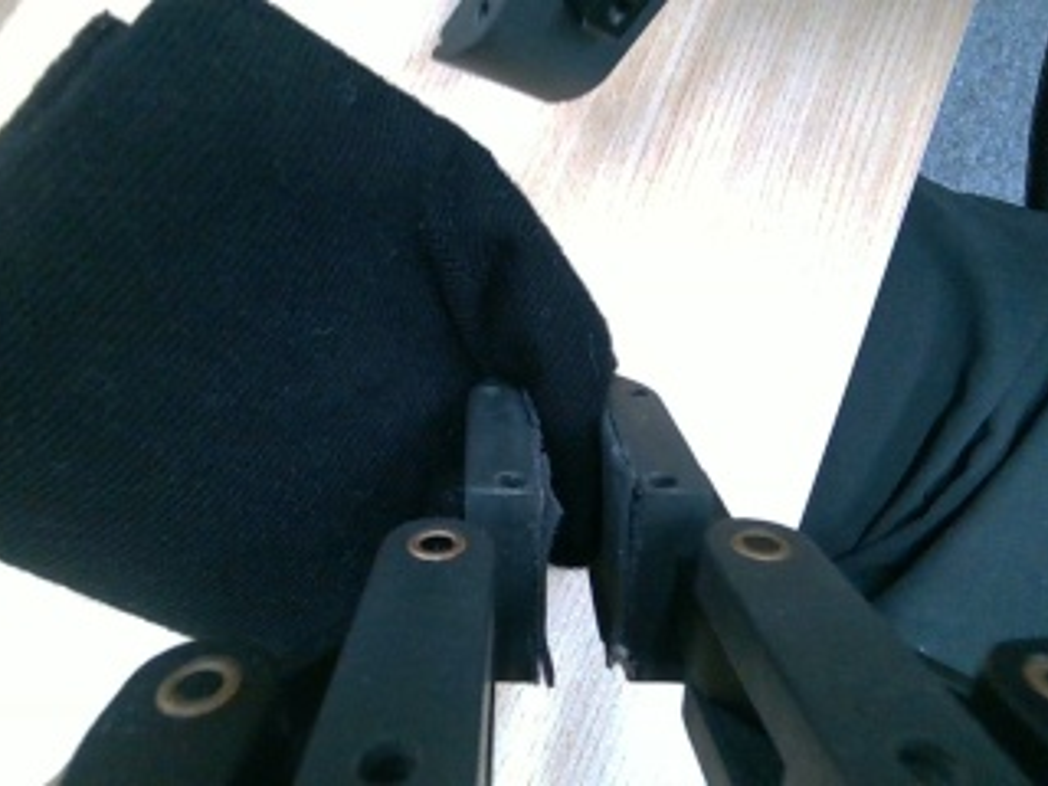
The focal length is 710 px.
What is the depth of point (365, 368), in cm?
8.5
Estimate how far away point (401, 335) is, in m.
0.09
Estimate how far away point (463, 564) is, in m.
0.07
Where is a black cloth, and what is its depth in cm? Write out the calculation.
Position in the image: (165, 309)
Opposite edges: (122, 606), (359, 66)
Size in pixels = √((359 - 122)² + (606 - 66)²) = 590 px
True size ≈ 6.6 cm
Distance from the camera = focal length · true size / size in pixels = 710 · 6.6 / 590 = 7.9 cm
